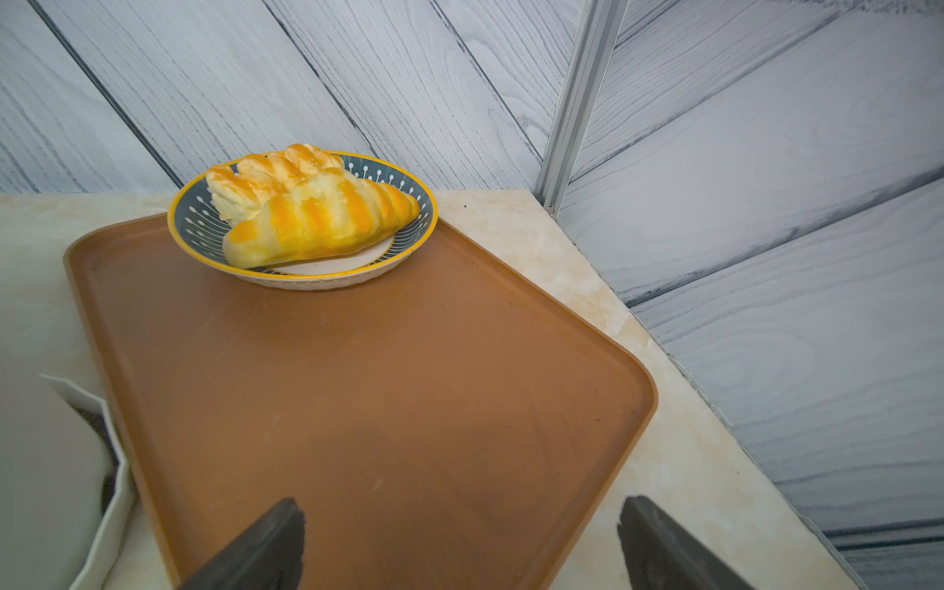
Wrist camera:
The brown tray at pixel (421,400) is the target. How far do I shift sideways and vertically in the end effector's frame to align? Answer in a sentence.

Move 1.1 inches to the left and 1.9 inches down.

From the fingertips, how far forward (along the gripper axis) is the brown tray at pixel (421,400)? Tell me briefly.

The brown tray: 3.9 inches.

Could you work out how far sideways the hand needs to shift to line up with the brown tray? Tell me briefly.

Looks like 1.1 inches to the left.

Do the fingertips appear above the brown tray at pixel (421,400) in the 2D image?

No.

